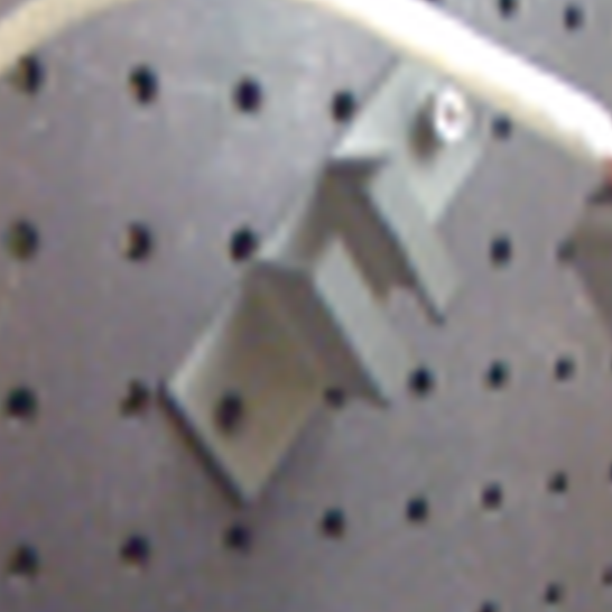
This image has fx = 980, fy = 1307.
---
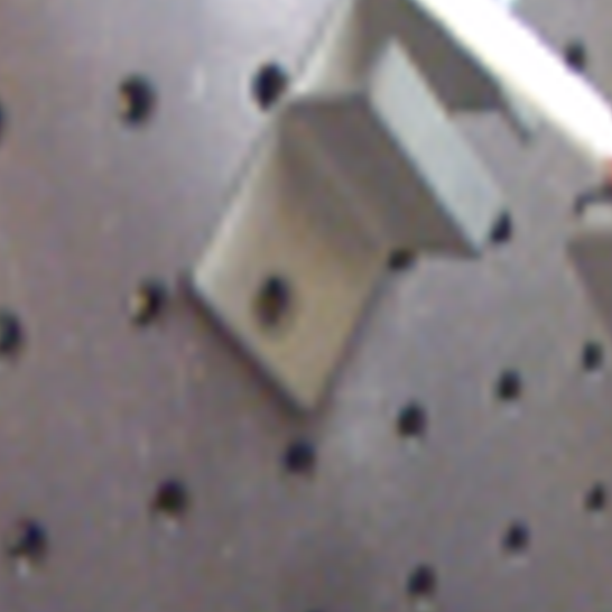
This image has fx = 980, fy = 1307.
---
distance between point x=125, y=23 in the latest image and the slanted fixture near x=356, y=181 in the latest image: 1.7 inches
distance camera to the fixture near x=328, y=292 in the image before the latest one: 7.5 inches
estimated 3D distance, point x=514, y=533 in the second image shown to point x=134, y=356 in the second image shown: 3.7 inches
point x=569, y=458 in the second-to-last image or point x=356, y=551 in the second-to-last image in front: point x=356, y=551 in the second-to-last image
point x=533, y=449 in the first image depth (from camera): 10.3 inches
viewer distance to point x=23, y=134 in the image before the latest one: 7.4 inches
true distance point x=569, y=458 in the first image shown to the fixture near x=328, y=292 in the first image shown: 4.3 inches
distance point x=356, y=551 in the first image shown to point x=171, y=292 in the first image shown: 2.7 inches
